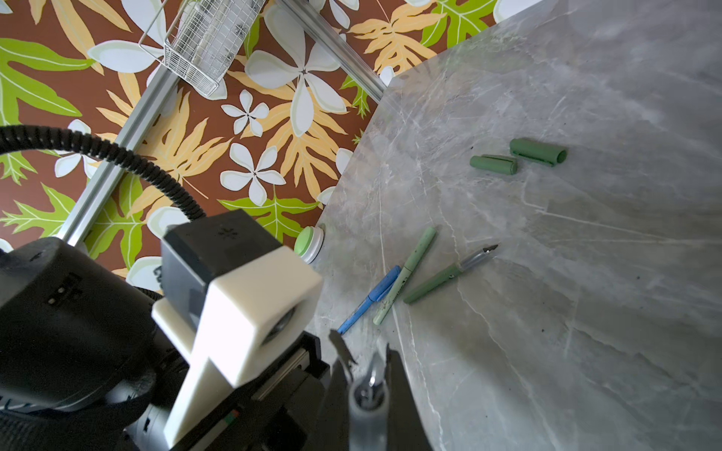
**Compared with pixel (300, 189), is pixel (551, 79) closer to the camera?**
yes

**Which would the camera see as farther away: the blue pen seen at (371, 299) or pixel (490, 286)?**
blue pen seen at (371, 299)

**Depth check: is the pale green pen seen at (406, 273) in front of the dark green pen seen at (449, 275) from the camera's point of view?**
no

